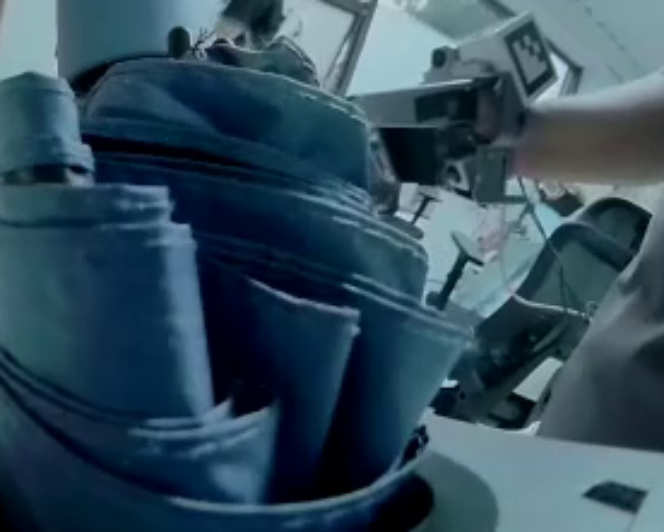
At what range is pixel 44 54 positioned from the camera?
90.1 centimetres

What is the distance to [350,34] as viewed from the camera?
9.027 feet

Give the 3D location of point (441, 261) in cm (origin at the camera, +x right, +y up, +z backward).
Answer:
(103.9, 3.6, -368.7)

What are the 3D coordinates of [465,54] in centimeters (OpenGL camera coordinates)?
(12.8, 17.5, -30.3)

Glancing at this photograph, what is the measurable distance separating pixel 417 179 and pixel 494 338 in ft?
3.396

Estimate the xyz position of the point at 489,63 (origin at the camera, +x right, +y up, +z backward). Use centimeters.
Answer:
(14.0, 15.6, -28.6)

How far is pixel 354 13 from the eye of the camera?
267.2cm

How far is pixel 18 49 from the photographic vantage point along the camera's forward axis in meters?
0.846

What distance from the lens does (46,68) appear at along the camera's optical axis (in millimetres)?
930

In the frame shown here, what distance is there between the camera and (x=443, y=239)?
140.73 inches

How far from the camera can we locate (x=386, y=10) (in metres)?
2.754

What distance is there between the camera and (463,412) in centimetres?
129.2

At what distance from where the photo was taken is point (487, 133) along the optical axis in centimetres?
30.1
